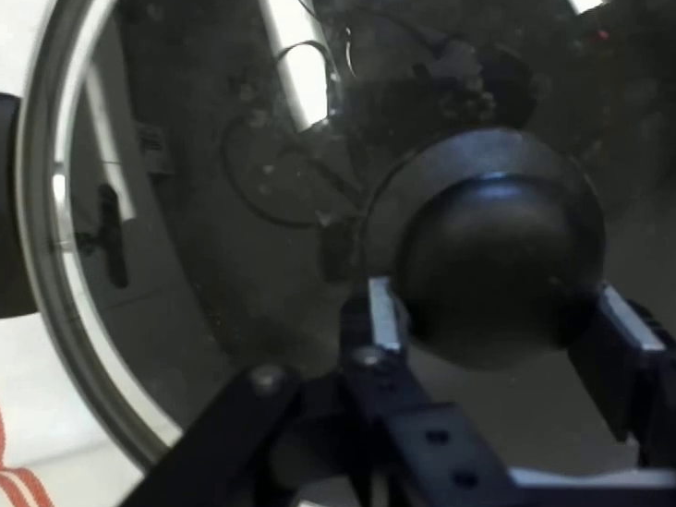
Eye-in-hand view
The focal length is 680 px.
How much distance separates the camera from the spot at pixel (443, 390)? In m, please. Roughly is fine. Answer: 0.21 m.
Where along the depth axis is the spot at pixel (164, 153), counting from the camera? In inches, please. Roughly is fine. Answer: 8 in.
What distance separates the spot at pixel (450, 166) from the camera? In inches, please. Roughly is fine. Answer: 6 in.
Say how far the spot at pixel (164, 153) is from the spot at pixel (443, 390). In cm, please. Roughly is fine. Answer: 11 cm.
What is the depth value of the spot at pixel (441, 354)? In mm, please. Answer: 157 mm.
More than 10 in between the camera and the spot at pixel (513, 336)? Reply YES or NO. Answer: NO.
